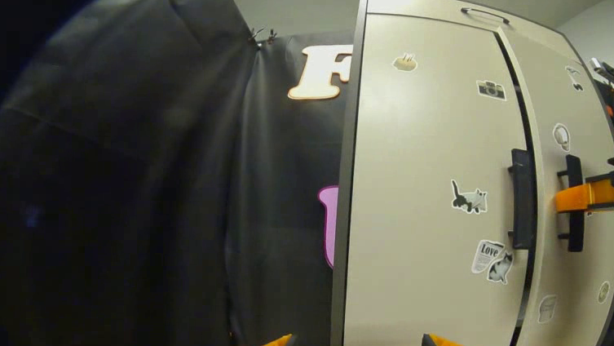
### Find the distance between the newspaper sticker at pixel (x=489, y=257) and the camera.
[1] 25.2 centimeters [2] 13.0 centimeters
[1]

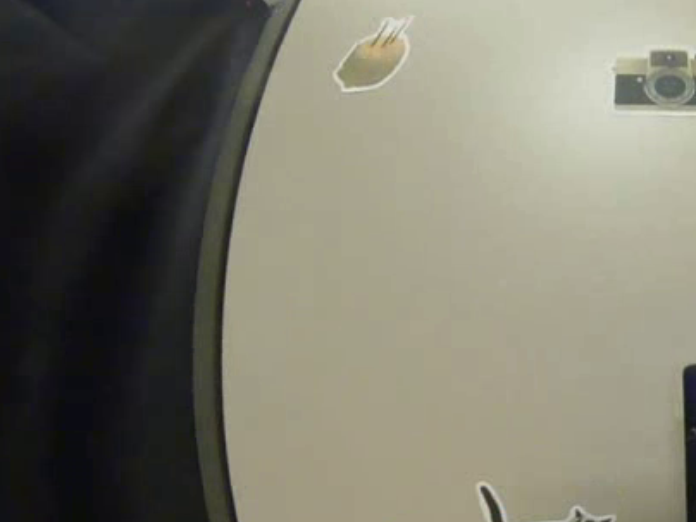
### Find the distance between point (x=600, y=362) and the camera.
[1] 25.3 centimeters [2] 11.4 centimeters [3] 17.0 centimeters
[3]

